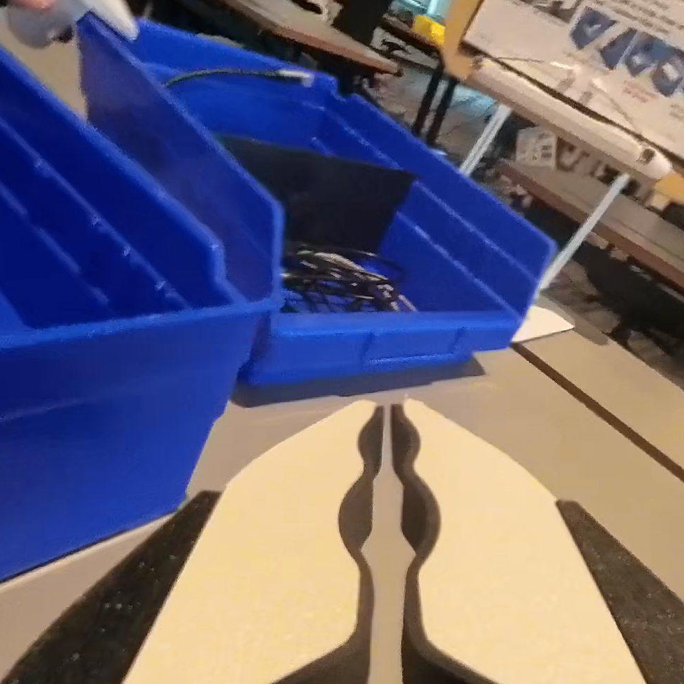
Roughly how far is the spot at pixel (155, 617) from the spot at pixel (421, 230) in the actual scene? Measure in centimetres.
40.8 cm

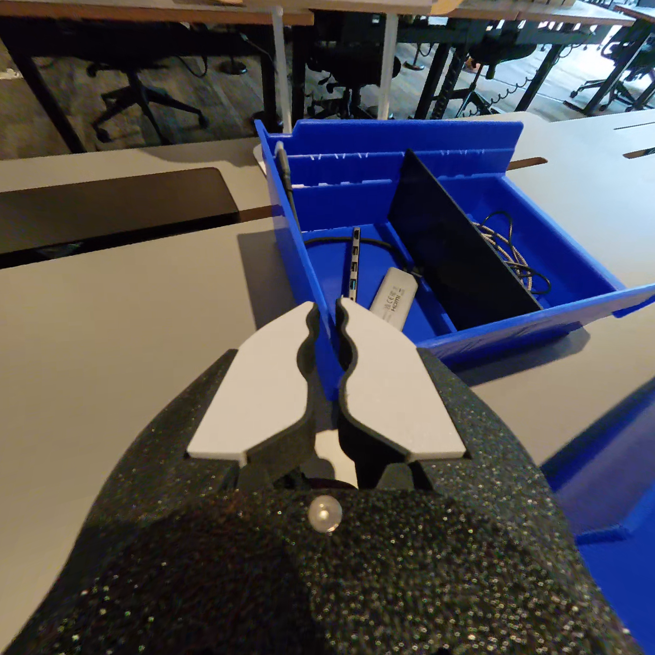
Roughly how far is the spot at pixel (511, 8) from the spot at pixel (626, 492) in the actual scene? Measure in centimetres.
246.2 cm

